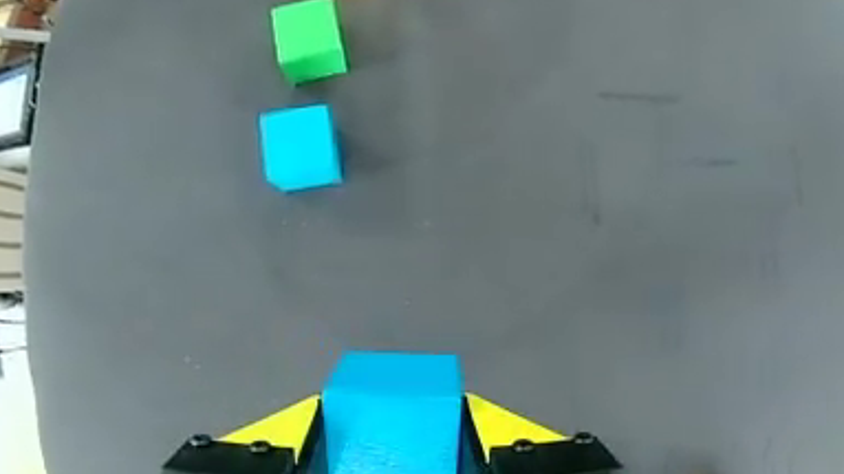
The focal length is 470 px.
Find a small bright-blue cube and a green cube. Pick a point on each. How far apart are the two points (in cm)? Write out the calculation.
Small bright-blue cube: pixel (298, 137), depth ~ 19.4 cm
Green cube: pixel (303, 27), depth ~ 19.8 cm
Offset across the image ~ 5.5 cm
Depth offset = 19.8 - 19.4 = 0.4 cm
Distance = sqrt(offset across the image**2 + depth offset**2) = sqrt(5.5**2 + 0.4**2) = 5.5 cm
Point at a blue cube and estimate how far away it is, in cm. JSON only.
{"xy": [391, 404], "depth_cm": 9.1}
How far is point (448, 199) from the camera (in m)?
0.223
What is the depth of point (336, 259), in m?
0.220
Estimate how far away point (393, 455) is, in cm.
9.1
